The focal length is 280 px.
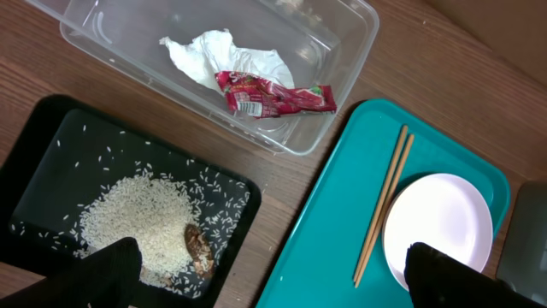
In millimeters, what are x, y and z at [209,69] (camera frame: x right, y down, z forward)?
(-78, -103, 335)

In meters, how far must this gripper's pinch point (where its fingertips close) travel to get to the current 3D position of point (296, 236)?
0.302

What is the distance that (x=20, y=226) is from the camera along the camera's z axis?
0.322 m

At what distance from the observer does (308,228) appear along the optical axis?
391mm

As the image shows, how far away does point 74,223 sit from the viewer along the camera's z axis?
0.333m

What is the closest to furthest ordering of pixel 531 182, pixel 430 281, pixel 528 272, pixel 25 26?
pixel 430 281, pixel 25 26, pixel 528 272, pixel 531 182

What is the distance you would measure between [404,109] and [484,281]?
39.7 centimetres

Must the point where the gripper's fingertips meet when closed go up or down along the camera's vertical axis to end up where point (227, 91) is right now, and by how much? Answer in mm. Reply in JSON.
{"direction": "up", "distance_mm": 107}

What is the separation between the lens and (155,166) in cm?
35.1

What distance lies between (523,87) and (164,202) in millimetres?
599

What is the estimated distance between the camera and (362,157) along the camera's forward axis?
0.406m

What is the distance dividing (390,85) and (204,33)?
276 mm

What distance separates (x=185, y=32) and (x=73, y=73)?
145mm

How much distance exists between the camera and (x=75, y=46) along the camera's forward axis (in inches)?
13.19

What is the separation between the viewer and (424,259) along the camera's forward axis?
0.278 feet

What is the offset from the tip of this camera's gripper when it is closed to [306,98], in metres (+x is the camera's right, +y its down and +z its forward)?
(0.034, -0.092, 0.192)

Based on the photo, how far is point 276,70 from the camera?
0.361 metres

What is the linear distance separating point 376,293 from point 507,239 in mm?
249

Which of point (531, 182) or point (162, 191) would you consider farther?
point (531, 182)

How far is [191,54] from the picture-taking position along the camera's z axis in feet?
1.083

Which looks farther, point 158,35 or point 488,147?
point 488,147

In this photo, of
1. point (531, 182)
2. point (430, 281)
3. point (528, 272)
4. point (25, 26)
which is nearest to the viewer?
point (430, 281)

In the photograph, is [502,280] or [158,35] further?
[502,280]

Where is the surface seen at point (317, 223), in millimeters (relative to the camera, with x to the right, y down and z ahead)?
(61, 97, 393)

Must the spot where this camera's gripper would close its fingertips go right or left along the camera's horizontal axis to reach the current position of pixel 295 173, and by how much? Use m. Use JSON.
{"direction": "right", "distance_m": 0.030}

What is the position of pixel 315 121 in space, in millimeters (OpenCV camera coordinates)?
(46, -38, 313)

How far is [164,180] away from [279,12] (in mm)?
273
